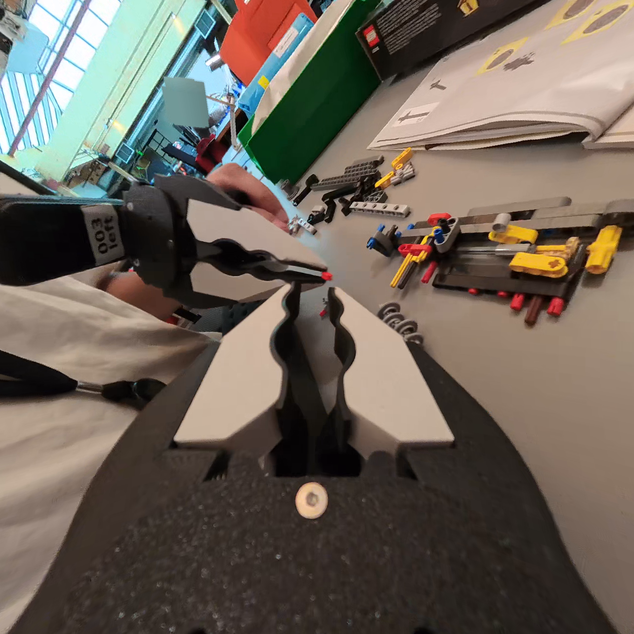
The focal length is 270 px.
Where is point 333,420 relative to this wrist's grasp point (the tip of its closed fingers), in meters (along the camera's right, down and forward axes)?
(0.012, 0.089, 0.037)

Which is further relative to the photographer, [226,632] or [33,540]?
[33,540]

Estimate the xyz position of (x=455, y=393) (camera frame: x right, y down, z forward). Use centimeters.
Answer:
(3.9, 2.2, 7.5)

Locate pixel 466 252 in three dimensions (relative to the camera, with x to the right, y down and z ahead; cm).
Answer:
(9.9, -4.3, 17.7)

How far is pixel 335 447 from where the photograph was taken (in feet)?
0.569

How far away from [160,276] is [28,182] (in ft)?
2.342

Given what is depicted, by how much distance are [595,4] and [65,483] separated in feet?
1.606

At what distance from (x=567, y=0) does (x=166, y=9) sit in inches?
275.51

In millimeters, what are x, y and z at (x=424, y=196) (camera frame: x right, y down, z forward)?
(97, -110, 242)

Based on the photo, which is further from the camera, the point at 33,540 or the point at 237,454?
the point at 33,540

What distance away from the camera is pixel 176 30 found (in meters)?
4.598

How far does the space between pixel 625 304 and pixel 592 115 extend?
11.8 cm

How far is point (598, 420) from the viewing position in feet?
0.352

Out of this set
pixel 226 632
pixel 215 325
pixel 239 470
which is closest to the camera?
pixel 226 632

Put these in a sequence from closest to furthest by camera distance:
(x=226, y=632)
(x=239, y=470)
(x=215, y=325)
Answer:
(x=226, y=632)
(x=239, y=470)
(x=215, y=325)

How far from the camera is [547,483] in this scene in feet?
0.355

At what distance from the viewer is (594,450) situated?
10.4 centimetres

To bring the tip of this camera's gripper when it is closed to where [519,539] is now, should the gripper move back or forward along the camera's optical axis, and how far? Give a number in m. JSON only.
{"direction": "back", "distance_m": 0.104}

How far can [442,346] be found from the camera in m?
0.164

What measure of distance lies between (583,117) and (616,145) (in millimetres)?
24

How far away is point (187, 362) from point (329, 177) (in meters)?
0.310

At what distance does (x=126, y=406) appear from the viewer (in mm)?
226

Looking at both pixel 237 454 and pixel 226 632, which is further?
pixel 237 454

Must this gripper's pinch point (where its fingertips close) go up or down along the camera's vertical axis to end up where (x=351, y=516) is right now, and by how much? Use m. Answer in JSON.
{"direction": "down", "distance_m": 0.051}

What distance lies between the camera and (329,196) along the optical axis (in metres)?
0.357

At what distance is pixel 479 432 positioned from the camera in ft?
0.214

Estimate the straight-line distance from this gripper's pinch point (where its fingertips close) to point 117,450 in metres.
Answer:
0.111
